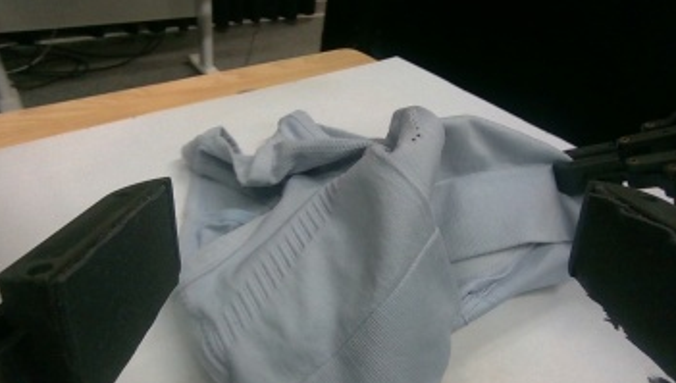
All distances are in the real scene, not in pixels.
> how far the spot at pixel x=272, y=287 from the spot at pixel x=95, y=41
Approximately 2184 millimeters.
> delta depth the spot at pixel x=216, y=41 vs the spot at pixel x=106, y=129?
Approximately 1778 millimeters.
> Along the viewing direction, how far away is the spot at pixel x=95, y=41?
Approximately 1937 millimeters.
> Tell me how far into the scene the spot at pixel x=74, y=72 sits, measured from the camera.
Approximately 1700 millimeters.
> Is the spot at pixel x=272, y=287 less than 100 millimeters out from the lens?
No.
